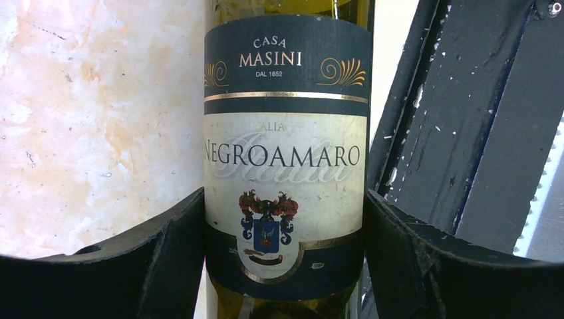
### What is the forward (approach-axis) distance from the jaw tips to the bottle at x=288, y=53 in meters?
0.008

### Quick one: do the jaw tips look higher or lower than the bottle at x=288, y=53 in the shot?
lower

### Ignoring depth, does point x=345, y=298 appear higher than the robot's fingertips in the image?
no

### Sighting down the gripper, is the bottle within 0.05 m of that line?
no

